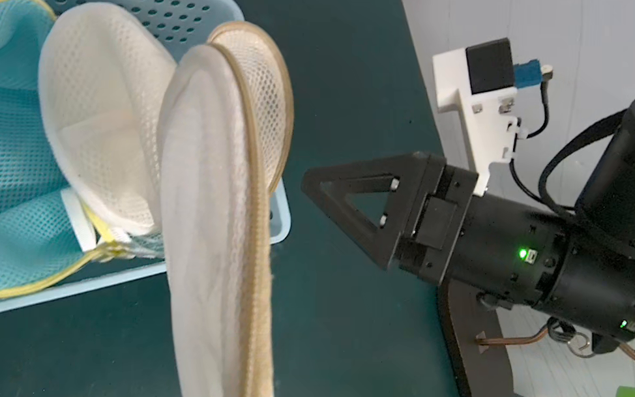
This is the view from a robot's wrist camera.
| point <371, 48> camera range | 67.5 cm |
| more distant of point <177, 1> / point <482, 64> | point <177, 1> |
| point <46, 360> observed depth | 29.9 cm |
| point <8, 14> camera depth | 25.1 cm |
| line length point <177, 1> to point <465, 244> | 29.1 cm |
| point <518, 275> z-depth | 25.2 cm |
